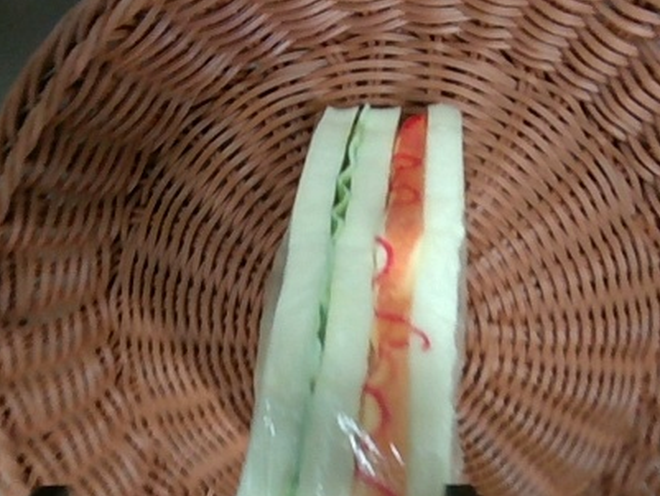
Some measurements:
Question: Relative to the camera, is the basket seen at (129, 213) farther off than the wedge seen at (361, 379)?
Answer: Yes

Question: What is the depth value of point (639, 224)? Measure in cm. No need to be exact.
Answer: 24 cm

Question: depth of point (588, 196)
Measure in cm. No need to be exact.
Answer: 24 cm

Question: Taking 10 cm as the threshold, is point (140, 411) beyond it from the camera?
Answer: Yes

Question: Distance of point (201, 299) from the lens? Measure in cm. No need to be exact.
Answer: 25 cm

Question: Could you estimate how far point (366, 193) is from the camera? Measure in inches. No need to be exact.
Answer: 8 in

